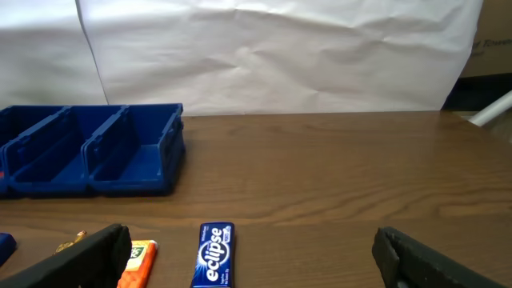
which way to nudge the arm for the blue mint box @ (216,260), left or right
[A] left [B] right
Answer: A
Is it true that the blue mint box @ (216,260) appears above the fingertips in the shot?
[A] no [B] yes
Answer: A
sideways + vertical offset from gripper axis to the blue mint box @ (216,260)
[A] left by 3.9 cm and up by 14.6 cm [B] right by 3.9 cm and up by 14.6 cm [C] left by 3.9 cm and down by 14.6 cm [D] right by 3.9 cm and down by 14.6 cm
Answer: C
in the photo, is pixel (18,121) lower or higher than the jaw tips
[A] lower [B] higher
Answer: B
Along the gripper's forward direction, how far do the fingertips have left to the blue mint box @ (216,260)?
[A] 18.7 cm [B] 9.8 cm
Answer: B
